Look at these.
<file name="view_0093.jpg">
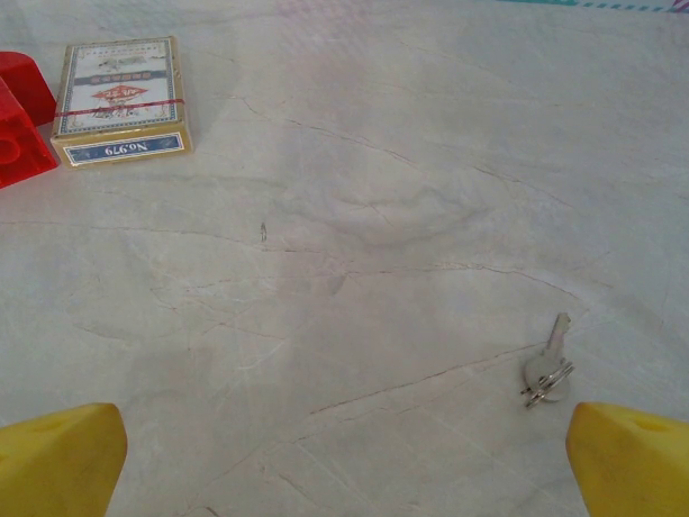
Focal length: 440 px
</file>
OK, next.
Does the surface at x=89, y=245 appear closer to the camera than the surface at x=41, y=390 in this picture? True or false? False
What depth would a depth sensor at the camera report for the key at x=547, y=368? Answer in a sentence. It's roughly 161 mm from the lens.
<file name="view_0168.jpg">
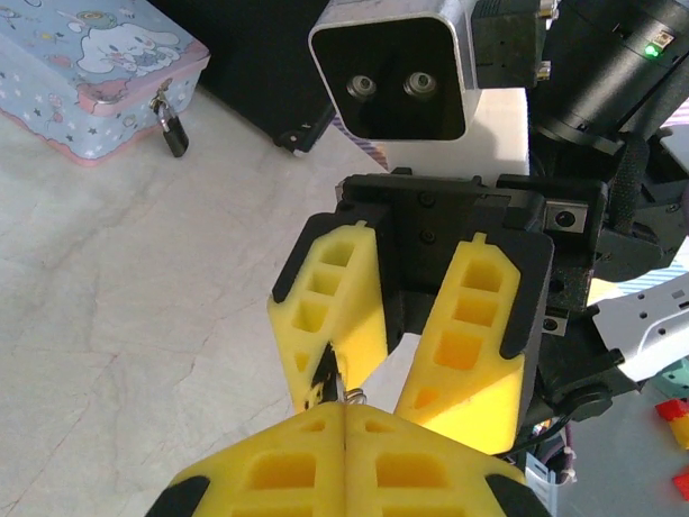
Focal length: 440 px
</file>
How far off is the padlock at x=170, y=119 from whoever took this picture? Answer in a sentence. I'd say 433 mm.
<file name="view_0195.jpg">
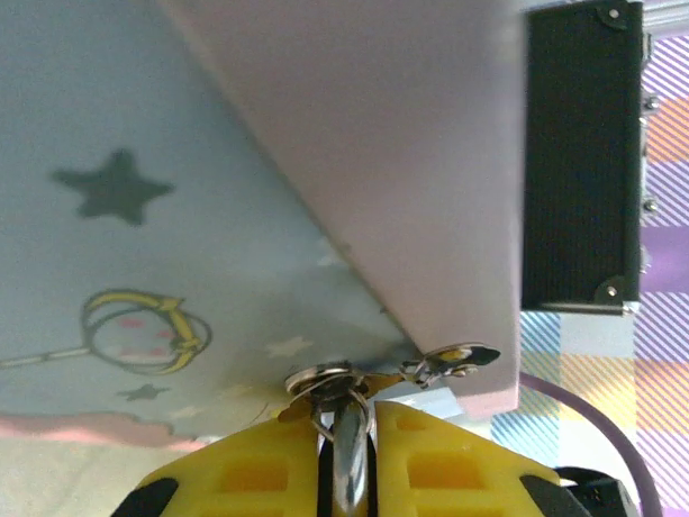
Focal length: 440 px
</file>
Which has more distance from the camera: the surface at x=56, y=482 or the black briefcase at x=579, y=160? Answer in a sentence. The black briefcase at x=579, y=160 is further.
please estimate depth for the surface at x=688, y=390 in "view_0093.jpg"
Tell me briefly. 158 mm.
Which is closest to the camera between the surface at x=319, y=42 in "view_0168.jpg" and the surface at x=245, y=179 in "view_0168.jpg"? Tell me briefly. The surface at x=319, y=42 in "view_0168.jpg", it seems.
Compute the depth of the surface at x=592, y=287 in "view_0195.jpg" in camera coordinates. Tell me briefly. 404 mm or so.
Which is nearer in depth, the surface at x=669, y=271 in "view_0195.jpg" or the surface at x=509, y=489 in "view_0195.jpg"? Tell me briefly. Closer: the surface at x=509, y=489 in "view_0195.jpg"
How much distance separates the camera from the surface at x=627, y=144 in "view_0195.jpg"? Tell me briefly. Roughly 397 mm.
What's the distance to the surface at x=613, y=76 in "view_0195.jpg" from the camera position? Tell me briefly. Depth: 401 mm.
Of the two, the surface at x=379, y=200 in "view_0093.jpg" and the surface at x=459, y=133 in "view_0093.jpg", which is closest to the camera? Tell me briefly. the surface at x=379, y=200 in "view_0093.jpg"
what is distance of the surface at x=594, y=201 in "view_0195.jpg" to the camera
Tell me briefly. Around 405 mm.
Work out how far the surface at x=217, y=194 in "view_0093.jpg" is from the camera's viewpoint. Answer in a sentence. That's 205 mm.
